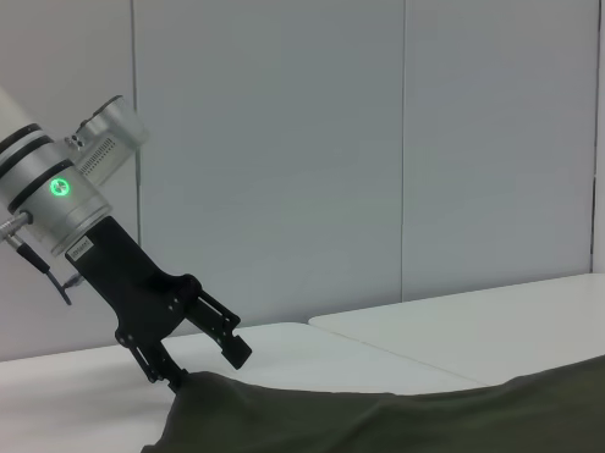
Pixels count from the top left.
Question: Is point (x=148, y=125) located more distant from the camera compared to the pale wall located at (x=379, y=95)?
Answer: Nope

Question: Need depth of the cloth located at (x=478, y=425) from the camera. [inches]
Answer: 22.3

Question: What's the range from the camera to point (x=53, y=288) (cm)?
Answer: 79.5

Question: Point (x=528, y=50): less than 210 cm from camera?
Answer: Yep

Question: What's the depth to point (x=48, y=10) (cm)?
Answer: 76.7

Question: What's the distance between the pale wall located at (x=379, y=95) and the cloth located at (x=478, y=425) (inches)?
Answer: 21.9

